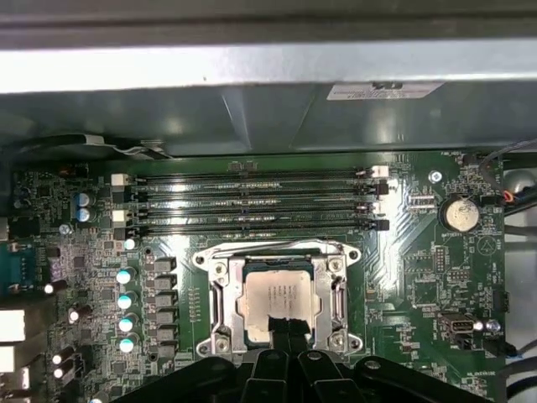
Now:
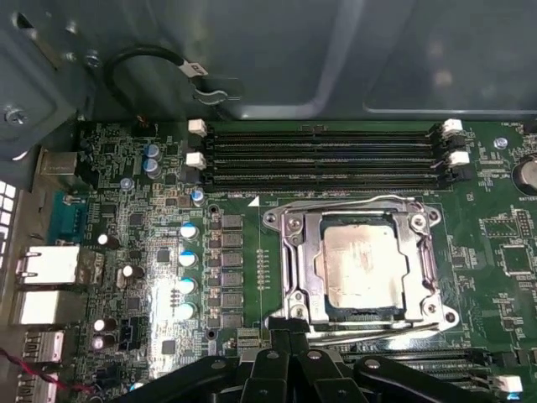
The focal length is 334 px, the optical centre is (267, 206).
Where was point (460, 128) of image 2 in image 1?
[386, 176]
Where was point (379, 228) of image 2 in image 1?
[297, 273]
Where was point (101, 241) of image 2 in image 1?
[47, 290]
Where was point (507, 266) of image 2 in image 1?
[415, 299]
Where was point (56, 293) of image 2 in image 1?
[12, 347]
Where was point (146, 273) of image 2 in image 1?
[94, 309]
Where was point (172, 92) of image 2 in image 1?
[89, 150]
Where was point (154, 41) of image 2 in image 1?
[47, 134]
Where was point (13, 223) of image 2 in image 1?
out of view
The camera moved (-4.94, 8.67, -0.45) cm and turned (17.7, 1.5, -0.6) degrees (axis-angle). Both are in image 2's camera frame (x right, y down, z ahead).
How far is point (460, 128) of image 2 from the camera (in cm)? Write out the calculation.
Match in image 1: (386, 176)
Lens distortion: small
Corrected for the turn = (386, 176) rotated by (-17.7, -1.5, 0.6) degrees = (378, 282)
Disparity in y = 282 - 128 = 154 px
Pixels from centre = 282 - 206 = 76 px
Depth = (focal length * move down - pixels from centre * move ahead) / disparity = (334 * 8.67 - 76 * (-0.45)) / 154 = (2895.78 - (-34.2)) / 154 = 2929.98 / 154 = 19.0 cm
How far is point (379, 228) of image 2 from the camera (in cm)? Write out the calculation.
Match in image 1: (297, 273)
Lens distortion: small
Corrected for the turn = (297, 273) rotated by (-17.7, -1.5, 0.6) degrees = (290, 392)
Disparity in y = 392 - 228 = 164 px
Pixels from centre = 392 - 206 = 186 px
Depth = (focal length * move down - pixels from centre * move ahead) / disparity = (334 * 8.67 - 186 * (-0.45)) / 164 = (2895.78 - (-83.7)) / 164 = 2979.48 / 164 = 18.2 cm
